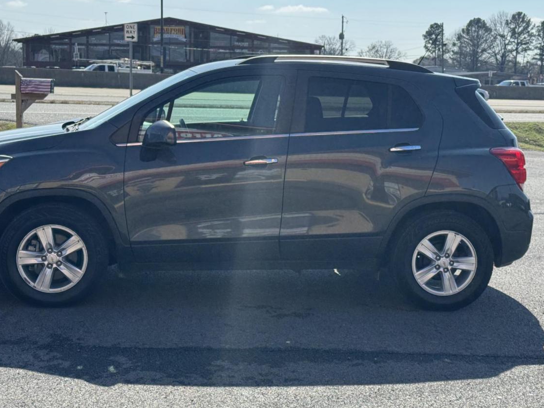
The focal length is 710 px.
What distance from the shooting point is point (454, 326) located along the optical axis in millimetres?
5337

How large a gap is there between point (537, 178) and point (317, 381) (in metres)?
9.95

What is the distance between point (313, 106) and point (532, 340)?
7.55 feet

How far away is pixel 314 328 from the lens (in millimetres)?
5133

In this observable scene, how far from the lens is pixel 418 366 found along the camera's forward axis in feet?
14.9

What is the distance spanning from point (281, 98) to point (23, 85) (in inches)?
294

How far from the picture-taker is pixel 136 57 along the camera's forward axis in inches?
2507

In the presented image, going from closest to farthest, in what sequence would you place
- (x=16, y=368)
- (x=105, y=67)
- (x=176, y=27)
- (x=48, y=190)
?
(x=16, y=368) < (x=48, y=190) < (x=105, y=67) < (x=176, y=27)

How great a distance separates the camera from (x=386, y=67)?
565cm

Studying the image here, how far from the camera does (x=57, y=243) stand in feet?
17.0

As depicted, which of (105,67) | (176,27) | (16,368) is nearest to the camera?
(16,368)

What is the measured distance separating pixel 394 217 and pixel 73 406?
281cm

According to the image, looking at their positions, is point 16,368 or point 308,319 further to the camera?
point 308,319

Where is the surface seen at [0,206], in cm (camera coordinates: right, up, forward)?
(-197, -2, 504)

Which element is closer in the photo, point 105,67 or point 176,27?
point 105,67

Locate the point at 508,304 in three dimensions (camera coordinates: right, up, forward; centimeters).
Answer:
(192, -81, 585)

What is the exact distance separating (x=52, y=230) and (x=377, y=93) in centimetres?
269

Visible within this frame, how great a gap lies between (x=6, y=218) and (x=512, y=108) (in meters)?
32.9

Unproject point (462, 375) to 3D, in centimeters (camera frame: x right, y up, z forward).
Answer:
(117, -105, 443)

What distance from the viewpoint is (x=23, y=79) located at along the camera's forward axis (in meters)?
11.4

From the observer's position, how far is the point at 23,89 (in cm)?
1148

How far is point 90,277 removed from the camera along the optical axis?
17.1 ft

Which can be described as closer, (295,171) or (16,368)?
(16,368)
